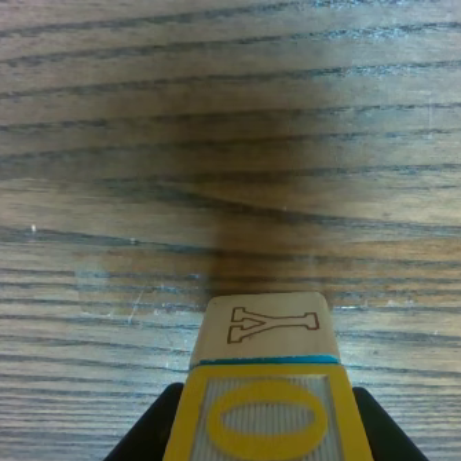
wrist camera: gripper needs up or down to point at the tower @ (271, 326)? Return JSON.
Answer: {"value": "up"}
Camera distance of the tower @ (271, 326) (inches)? Return JSON.
Answer: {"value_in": 4}
